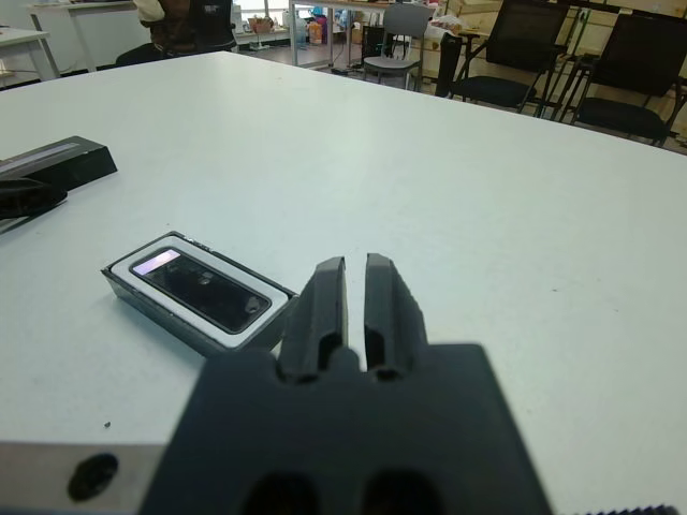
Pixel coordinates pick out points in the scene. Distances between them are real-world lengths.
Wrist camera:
The segment joining the spot at pixel (179, 348) and the spot at pixel (379, 39) has a length of 3438 mm.
The camera sees the spot at pixel (320, 222) at a depth of 259 mm.
Measured from the camera, the spot at pixel (495, 27) is 1943 mm away.
The camera is separated from the spot at pixel (167, 253) by 189 mm.
